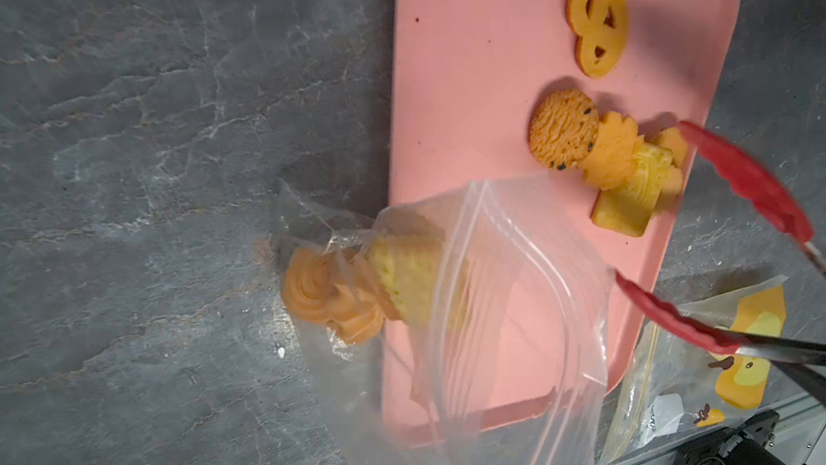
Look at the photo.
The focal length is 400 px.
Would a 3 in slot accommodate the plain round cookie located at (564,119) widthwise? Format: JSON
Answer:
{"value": true}
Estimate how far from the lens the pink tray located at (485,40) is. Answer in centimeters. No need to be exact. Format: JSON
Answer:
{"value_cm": 20}
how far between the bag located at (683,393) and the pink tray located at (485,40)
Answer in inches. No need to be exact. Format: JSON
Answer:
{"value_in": 15}
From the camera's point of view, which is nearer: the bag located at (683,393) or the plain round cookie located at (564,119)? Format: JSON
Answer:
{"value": "plain round cookie"}
